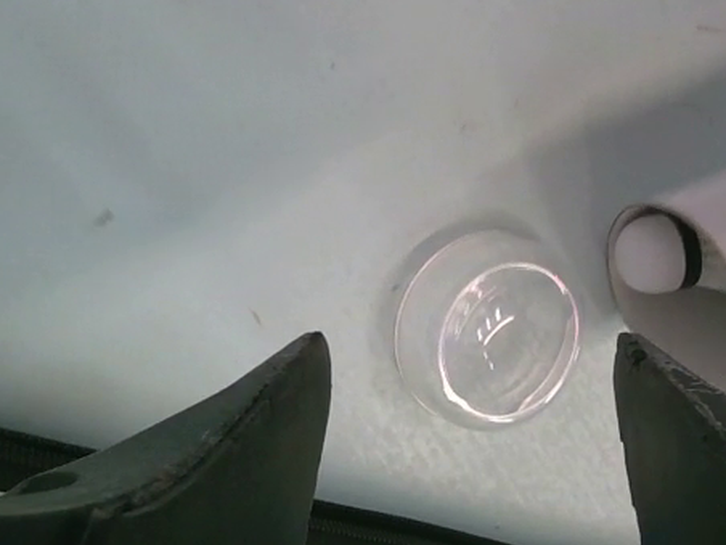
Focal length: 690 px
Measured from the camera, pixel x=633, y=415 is 12.3 cm away.
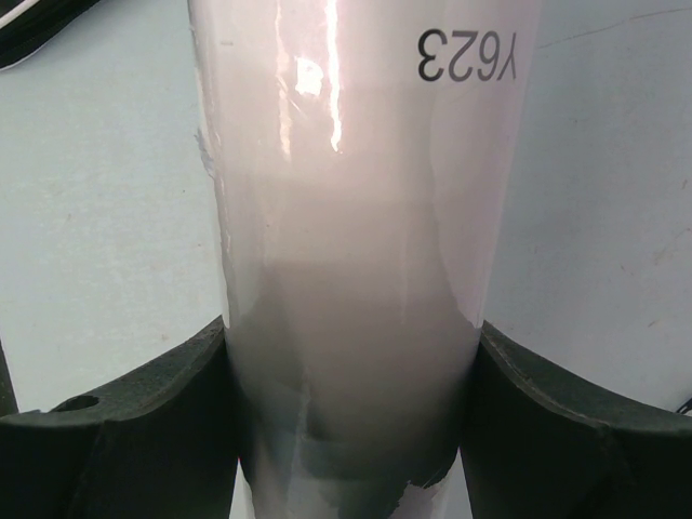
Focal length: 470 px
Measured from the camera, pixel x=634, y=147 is 32.1 cm away.
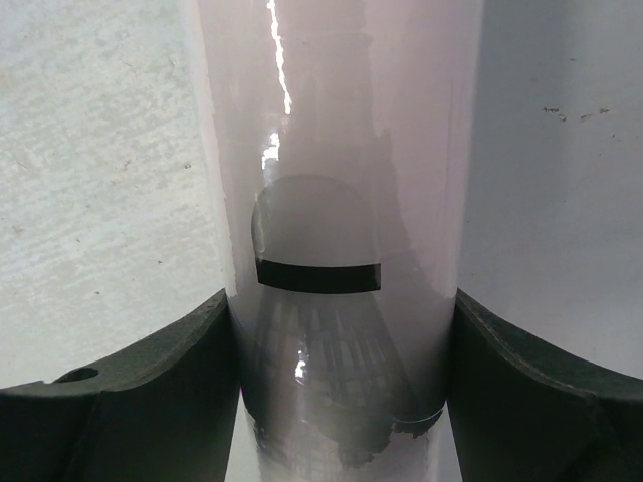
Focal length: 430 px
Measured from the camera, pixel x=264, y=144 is 8.8 cm away.
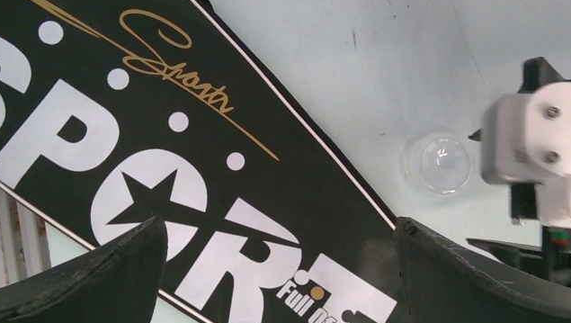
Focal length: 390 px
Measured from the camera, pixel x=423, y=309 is 11.6 cm away.
